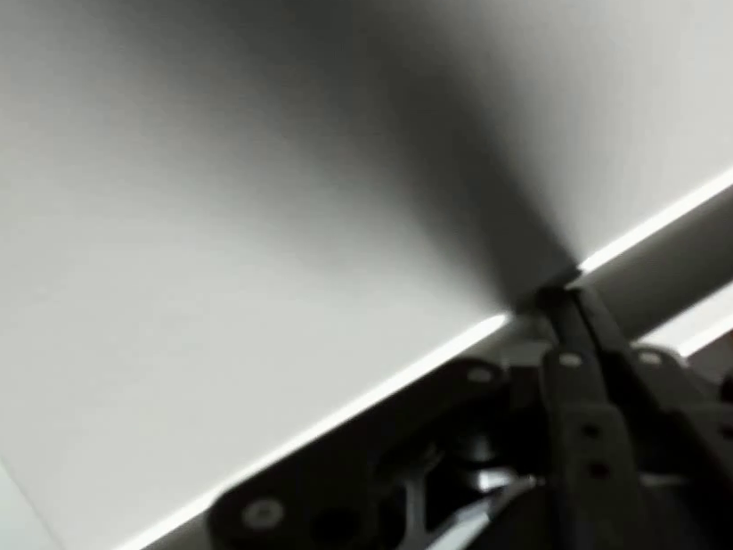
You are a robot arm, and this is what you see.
How far into the scene is the spot at (418,91), counting from the camera (centimeters)? Answer in JSON.
Answer: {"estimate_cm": 16.6}
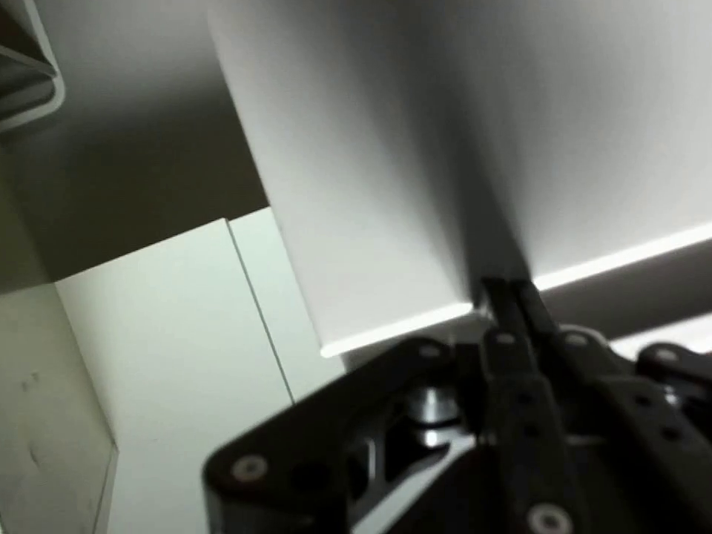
How far into the scene is the spot at (473,115), counting from the camera (centimeters)? Answer in JSON.
Answer: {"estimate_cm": 16.4}
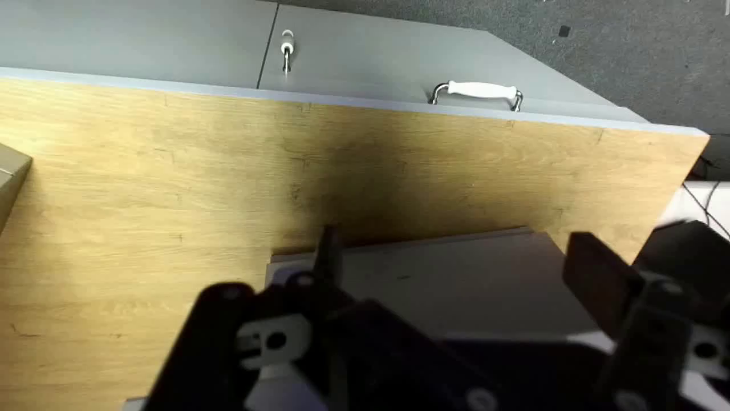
How far into the scene is the spot at (713,338), counting from the camera (centimeters)? Answer in JSON.
Answer: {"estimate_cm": 11.0}
